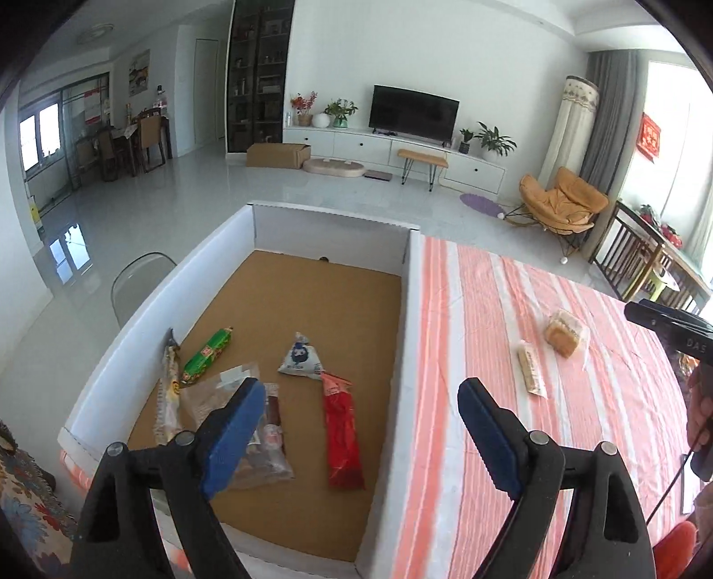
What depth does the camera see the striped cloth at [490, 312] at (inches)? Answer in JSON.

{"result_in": 17.1}

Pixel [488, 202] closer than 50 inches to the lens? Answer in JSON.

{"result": false}

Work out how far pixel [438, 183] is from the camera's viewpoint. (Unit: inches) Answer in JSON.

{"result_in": 101.6}

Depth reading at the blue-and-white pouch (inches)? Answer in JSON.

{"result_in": 11.7}

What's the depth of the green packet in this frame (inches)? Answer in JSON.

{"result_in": 11.5}

